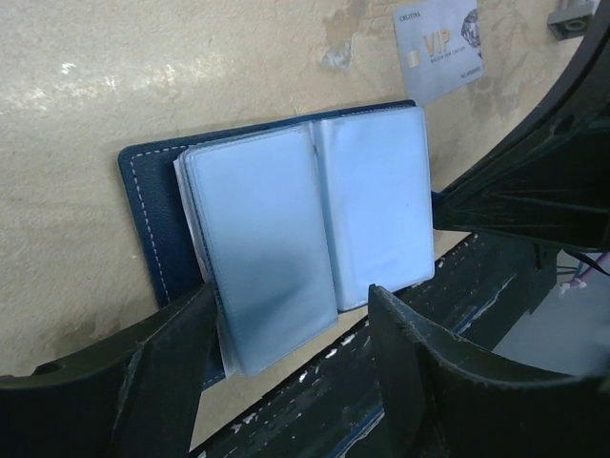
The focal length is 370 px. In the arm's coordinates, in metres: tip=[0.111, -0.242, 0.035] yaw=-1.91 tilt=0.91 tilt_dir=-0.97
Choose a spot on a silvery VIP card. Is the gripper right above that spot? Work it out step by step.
Silvery VIP card: at (437, 31)
Where the gripper would land: (276, 287)
Gap right in the picture ≈ 0.122 m
Gap up in the picture ≈ 0.133 m
Picture right, in the arm's axes = (cos(yaw), sin(yaw)) = (cos(-1.91), sin(-1.91)) = (-0.333, -0.943)
Picture up, in the arm's axes = (-sin(yaw), cos(yaw)) = (0.943, -0.333)
Move = gap right · picture right + gap up · picture up = 0.122 · (-0.333, -0.943) + 0.133 · (0.943, -0.333) = (0.085, -0.159) m
New position = tip + move = (0.111, -0.242) + (0.085, -0.159) = (0.196, -0.401) m
Distance to move = √(0.085² + (-0.159)²) = 0.180 m
Lined up (within 0.02 m)? 0.180 ≥ 0.02, so no
